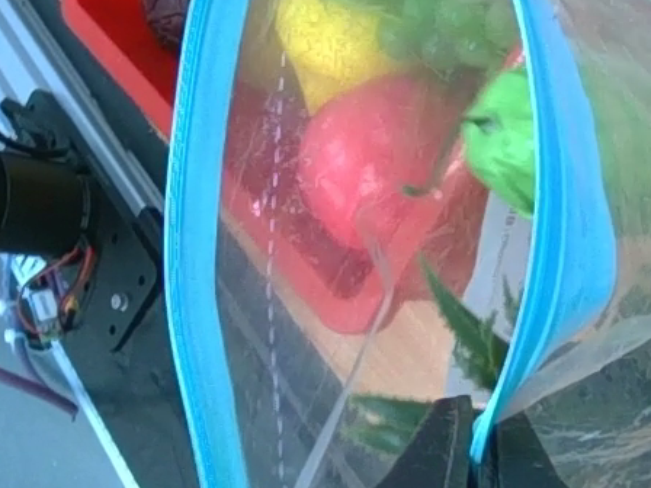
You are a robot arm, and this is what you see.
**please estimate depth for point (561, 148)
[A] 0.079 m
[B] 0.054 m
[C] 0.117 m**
C

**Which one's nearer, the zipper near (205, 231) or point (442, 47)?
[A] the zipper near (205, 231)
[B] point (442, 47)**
B

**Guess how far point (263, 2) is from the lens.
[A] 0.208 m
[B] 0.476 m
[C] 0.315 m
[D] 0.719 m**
A

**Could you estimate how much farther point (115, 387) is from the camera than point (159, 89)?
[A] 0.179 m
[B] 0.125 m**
B

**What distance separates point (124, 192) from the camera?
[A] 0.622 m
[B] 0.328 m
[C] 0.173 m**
A

